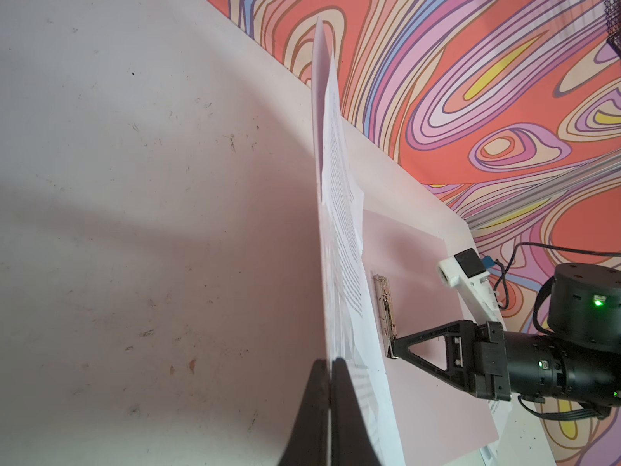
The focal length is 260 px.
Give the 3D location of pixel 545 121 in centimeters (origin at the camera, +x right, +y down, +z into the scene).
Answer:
(54.5, -24.1, 57.0)

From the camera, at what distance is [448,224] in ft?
2.247

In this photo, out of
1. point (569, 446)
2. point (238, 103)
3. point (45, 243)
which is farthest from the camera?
point (569, 446)

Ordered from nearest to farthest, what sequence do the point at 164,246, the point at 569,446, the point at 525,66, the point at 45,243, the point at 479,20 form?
the point at 45,243
the point at 164,246
the point at 479,20
the point at 525,66
the point at 569,446

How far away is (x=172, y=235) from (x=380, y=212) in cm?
33.4

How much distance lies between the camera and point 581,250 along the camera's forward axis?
0.645m

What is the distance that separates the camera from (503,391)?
24.3cm

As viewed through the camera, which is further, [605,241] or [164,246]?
[605,241]

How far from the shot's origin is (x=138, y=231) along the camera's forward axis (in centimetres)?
19.0

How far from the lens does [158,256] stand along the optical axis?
19.3cm

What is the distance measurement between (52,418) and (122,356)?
34 mm

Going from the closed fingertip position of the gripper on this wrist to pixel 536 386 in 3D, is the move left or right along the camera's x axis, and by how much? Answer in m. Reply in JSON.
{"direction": "right", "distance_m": 0.229}

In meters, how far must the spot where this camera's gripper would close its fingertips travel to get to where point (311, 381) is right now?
0.015

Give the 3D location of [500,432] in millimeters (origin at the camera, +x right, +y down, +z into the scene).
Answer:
(326, 318, 432)

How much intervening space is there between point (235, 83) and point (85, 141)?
184 millimetres

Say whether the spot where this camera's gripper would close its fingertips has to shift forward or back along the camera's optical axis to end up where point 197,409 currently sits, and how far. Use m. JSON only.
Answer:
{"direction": "forward", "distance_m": 0.078}

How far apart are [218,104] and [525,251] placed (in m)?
0.887

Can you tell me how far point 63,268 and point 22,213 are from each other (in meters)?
0.036

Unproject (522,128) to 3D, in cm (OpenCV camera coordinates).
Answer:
(49.8, -23.0, 58.2)

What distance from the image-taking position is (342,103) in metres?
0.521

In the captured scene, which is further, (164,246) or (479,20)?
(479,20)

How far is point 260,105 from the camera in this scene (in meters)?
0.342

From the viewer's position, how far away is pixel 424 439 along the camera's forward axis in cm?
29.6

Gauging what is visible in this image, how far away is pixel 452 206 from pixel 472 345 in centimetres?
64.1

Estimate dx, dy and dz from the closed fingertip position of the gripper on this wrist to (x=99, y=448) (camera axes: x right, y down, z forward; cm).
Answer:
(-11.2, 5.3, 4.6)

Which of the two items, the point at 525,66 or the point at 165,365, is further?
the point at 525,66

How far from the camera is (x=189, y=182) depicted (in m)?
0.231
